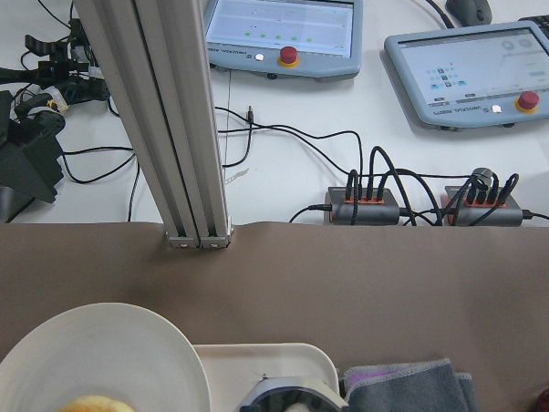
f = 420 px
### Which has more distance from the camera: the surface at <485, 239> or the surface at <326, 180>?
surface at <326, 180>

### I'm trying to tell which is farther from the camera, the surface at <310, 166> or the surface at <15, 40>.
surface at <15, 40>

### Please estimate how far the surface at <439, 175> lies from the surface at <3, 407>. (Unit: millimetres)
610

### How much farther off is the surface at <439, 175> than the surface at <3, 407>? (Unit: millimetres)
289

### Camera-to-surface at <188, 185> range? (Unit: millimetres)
368

